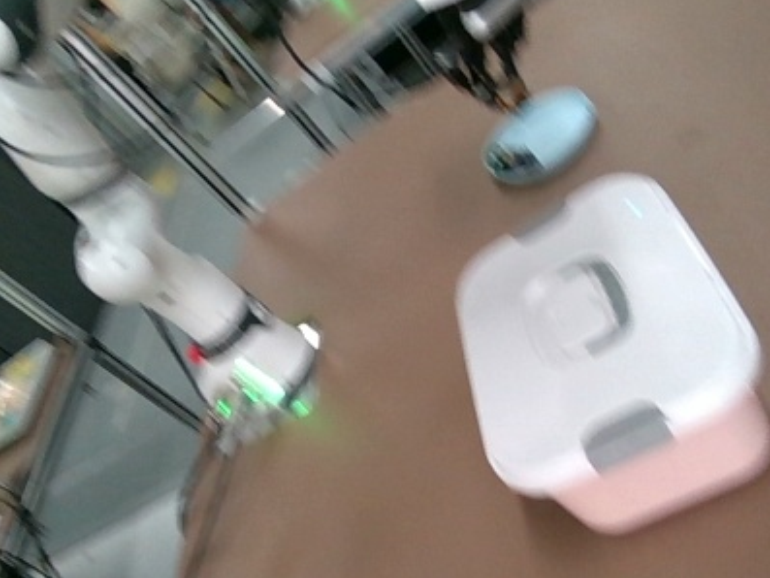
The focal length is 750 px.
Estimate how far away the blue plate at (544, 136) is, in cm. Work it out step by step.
Real size ≈ 19.5 cm
Opposite edges: (497, 183), (585, 95)
Size in pixels = sqrt((585 - 497)^2 + (183 - 95)^2) = 124 px
Depth = focal length * real size / size in pixels = 750 * 19.5 / 124 = 117.9 cm
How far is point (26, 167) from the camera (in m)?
0.937
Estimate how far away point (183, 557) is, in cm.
116.1
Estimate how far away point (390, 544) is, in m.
0.899
